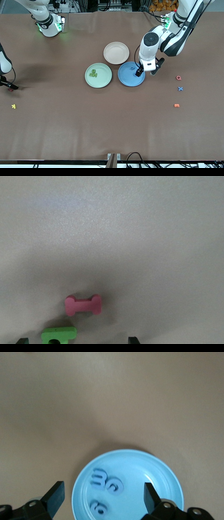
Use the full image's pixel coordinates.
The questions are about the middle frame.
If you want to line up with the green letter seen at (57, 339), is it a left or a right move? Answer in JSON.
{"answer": "left"}

